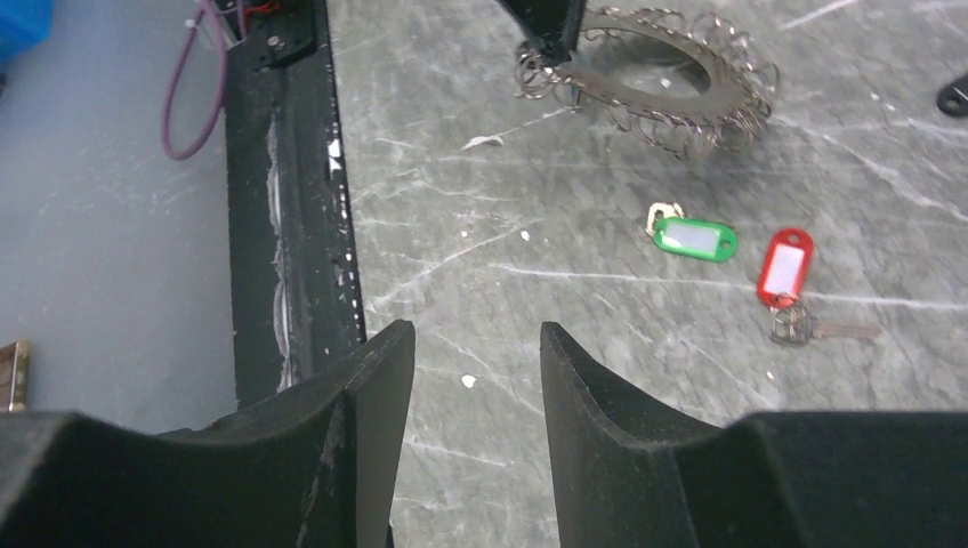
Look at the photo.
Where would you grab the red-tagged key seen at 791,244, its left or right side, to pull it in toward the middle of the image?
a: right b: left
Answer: b
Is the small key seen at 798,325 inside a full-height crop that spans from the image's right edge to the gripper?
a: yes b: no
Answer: a
